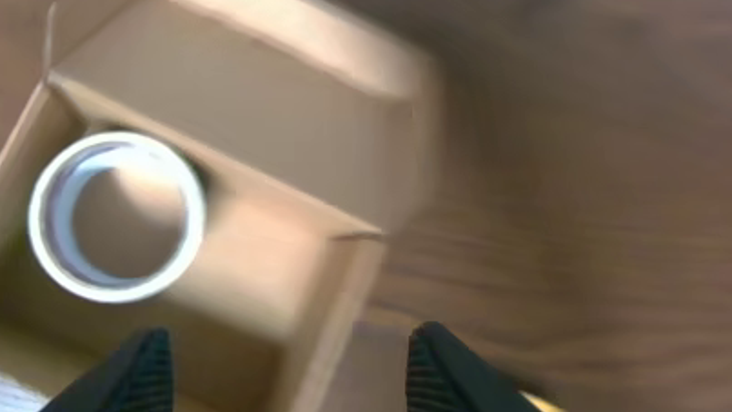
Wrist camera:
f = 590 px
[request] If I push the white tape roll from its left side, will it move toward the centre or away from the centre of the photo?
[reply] toward the centre
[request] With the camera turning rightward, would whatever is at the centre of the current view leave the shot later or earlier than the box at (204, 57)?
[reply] later
